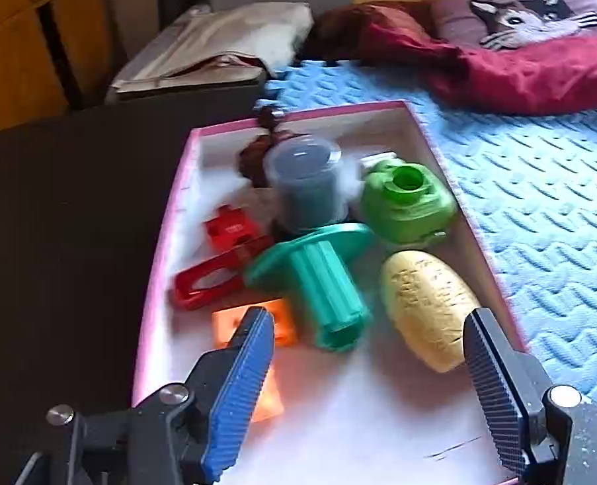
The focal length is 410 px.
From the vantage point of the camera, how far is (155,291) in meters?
0.223

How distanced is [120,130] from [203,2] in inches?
26.61

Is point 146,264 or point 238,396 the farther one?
point 146,264

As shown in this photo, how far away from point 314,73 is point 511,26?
1.511 feet

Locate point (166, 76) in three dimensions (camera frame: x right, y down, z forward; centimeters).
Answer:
(-22.2, -25.9, 59.4)

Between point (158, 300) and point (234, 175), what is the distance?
13.9 centimetres

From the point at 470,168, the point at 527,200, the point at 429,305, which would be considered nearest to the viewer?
the point at 429,305

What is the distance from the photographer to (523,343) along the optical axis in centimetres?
16.9

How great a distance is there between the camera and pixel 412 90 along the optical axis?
1.295ft

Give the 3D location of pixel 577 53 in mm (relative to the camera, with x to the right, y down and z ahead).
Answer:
(321, -221, 354)

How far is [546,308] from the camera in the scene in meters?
0.208

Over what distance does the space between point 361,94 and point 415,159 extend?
135 mm

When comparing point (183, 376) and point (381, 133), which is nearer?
point (183, 376)

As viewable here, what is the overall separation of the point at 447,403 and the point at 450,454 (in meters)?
0.028

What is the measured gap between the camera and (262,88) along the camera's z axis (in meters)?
0.475

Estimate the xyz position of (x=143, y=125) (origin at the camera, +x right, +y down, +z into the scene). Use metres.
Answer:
(-0.197, -0.139, 0.465)

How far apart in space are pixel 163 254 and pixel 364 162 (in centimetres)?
14.9

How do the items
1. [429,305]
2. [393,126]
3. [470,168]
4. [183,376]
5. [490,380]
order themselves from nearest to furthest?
[490,380]
[429,305]
[183,376]
[470,168]
[393,126]

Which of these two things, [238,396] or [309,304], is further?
[309,304]

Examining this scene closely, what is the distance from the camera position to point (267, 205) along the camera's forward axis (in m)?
0.293

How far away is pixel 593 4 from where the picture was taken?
530 millimetres

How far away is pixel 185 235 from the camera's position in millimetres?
280

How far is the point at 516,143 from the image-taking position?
1.030 feet
